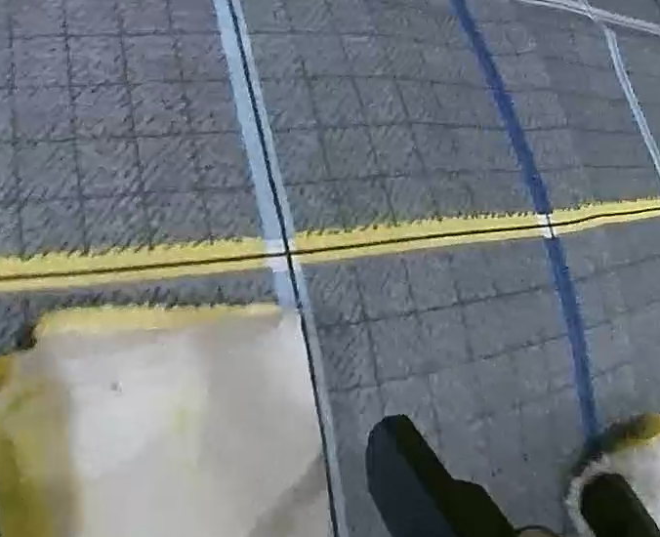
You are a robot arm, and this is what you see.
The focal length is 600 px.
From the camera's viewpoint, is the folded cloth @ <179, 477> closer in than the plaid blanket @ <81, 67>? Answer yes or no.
yes
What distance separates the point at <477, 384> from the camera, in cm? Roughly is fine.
approximately 18 cm
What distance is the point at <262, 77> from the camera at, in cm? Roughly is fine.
approximately 17 cm
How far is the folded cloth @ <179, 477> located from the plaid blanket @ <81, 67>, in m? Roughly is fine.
approximately 0.11 m
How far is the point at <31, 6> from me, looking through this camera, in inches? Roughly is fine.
approximately 6 in
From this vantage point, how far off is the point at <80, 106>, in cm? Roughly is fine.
approximately 15 cm
